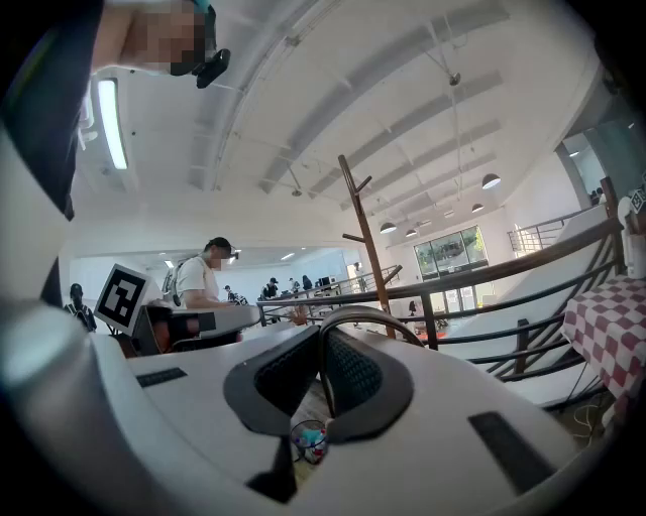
1. What distance is the spot at pixel column 395, row 240 from the camera at? Use m. Tell me briefly.
I'd estimate 6.7 meters.
2. For this image, determine the depth of the coat rack at column 368, row 242. Use m. Tell me briefly.
It's roughly 0.6 meters from the lens.
3. Camera-to-spot at pixel column 377, row 125 range? Use m. Tell me briefly.
Depth: 2.4 meters.
4. Length of the straight line joining the spot at pixel column 420, row 182 and the spot at pixel column 395, row 240? Use m. Tell me briefly.
Estimated: 3.0 meters.
